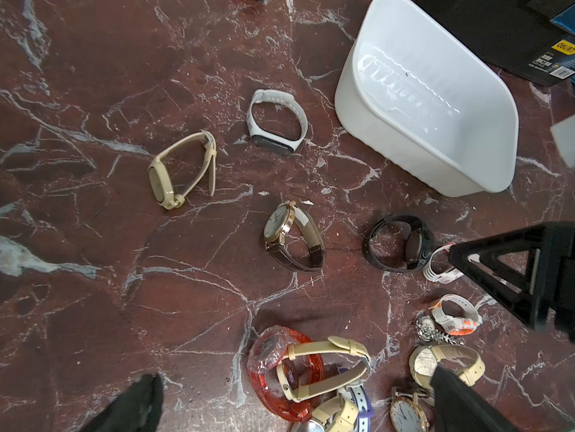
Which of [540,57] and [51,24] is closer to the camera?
[51,24]

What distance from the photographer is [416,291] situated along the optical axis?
335 millimetres

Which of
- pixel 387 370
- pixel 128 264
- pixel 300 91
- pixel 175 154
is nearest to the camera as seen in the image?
pixel 128 264

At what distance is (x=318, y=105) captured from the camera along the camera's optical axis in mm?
340

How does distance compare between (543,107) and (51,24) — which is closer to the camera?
(51,24)

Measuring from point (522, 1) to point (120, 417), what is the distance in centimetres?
54.7

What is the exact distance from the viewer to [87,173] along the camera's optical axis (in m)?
0.243

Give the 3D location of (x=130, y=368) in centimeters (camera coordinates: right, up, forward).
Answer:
(-12.4, -11.4, 22.3)

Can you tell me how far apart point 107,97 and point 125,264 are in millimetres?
142

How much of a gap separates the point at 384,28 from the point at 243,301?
350mm

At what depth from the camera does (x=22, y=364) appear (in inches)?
7.99

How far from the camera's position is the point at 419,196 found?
0.367 metres

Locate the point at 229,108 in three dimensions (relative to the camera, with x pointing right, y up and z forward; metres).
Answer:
(-0.060, 0.104, 0.300)

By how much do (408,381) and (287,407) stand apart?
15.6cm

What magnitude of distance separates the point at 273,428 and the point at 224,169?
0.760ft

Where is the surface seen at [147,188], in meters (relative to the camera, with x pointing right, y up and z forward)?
(-0.125, 0.023, 0.256)

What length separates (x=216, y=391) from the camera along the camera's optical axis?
0.788 ft

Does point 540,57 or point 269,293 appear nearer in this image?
point 269,293

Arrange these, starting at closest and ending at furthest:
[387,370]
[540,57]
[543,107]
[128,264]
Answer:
[128,264] < [387,370] < [540,57] < [543,107]

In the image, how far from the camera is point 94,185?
0.242m

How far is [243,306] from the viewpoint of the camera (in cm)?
26.3

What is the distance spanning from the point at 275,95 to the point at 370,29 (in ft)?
0.521

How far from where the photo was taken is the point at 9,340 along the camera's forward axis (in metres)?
0.203
